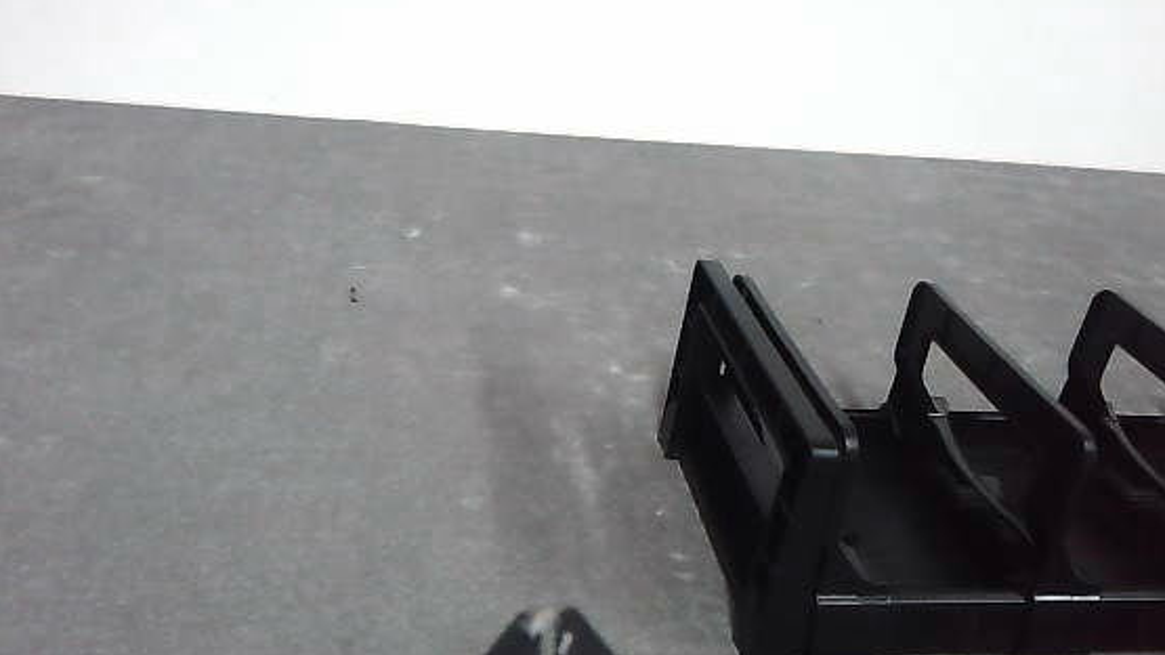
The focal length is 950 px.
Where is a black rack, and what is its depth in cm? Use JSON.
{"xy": [1025, 527], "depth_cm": 29.5}
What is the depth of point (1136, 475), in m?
0.356
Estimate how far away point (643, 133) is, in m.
0.716
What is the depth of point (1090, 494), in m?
0.366
